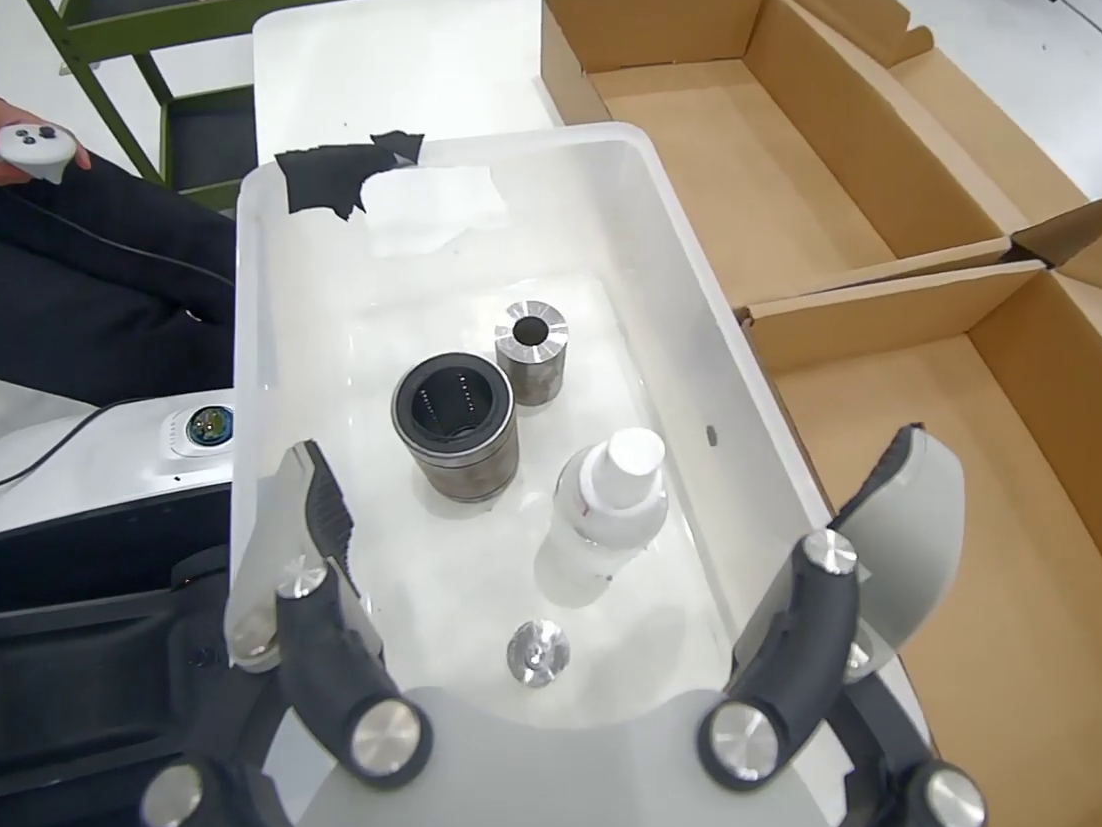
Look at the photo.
<question>How wide must the gripper open to fit around the small steel cylinder? Answer in mm.</question>
<answer>Approx. 35 millimeters</answer>
<question>The small steel cylinder, length end to end? Answer in mm.</question>
<answer>Approx. 60 millimeters</answer>
<question>What's the distance from my viewpoint to the small steel cylinder? Answer in mm.</question>
<answer>Approx. 239 millimeters</answer>
